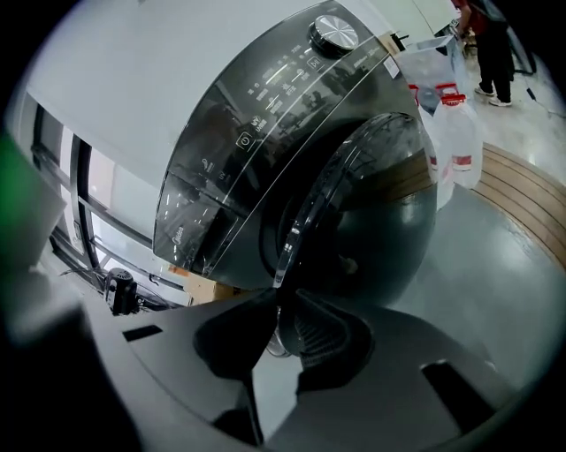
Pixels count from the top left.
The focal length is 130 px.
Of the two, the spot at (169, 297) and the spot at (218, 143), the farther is the spot at (169, 297).
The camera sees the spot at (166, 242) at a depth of 19.6cm.
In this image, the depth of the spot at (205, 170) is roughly 14.6cm.
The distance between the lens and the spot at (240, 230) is 20.9cm.
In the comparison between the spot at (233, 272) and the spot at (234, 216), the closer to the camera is the spot at (234, 216).
